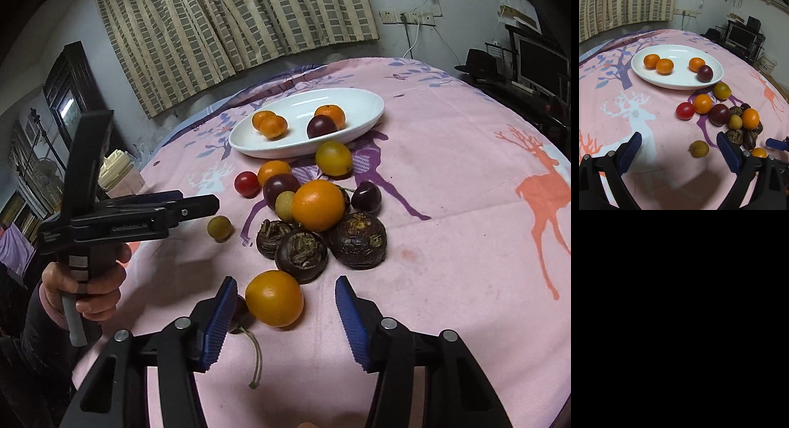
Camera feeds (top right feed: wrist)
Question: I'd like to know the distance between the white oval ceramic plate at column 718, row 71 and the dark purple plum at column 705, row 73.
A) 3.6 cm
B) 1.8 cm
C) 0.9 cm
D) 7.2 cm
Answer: D)

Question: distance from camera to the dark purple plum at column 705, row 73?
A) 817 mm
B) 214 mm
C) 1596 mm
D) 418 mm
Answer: B)

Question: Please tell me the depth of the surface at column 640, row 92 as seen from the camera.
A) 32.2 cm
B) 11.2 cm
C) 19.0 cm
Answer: C)

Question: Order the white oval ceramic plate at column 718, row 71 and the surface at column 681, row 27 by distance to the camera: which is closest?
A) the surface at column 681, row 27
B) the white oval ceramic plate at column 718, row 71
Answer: B)

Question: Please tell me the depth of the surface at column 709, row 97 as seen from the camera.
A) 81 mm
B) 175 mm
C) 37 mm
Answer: B)

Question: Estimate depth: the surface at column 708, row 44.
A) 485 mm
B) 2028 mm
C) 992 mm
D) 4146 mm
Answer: A)

